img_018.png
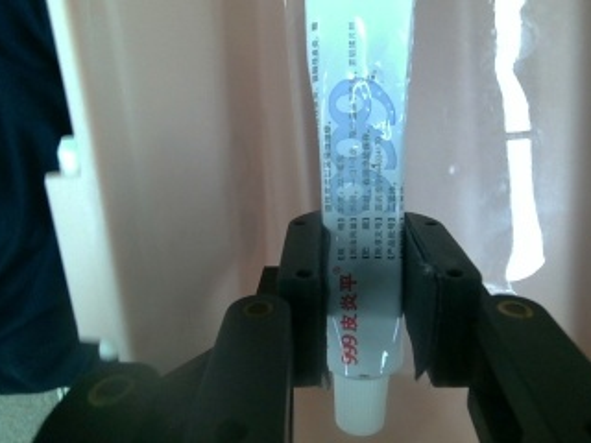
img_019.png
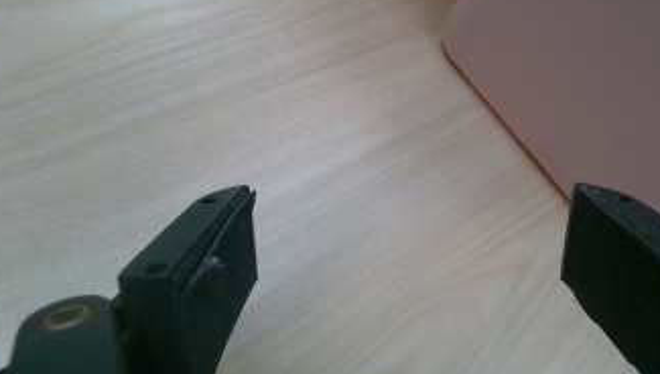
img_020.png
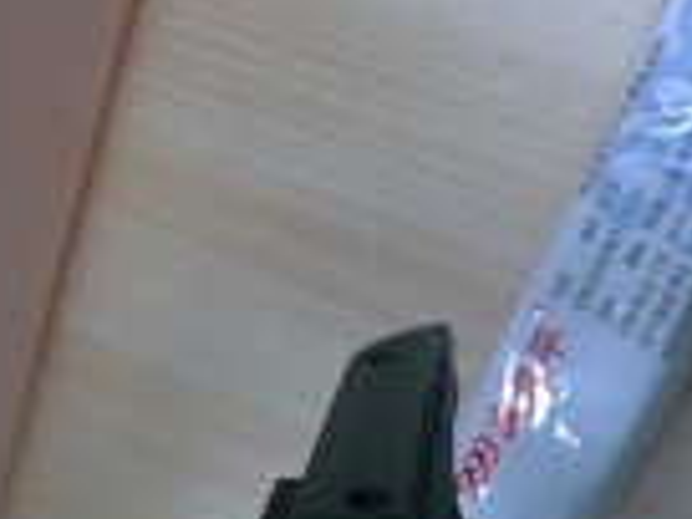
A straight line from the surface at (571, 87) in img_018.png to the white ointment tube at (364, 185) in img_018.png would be 12 cm long.
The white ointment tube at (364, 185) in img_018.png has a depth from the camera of 9 cm.
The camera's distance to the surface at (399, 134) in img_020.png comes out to 15 cm.
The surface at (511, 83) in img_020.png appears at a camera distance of 14 cm.
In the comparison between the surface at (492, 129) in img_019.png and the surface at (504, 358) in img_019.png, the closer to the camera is the surface at (504, 358) in img_019.png.
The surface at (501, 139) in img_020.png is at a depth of 14 cm.
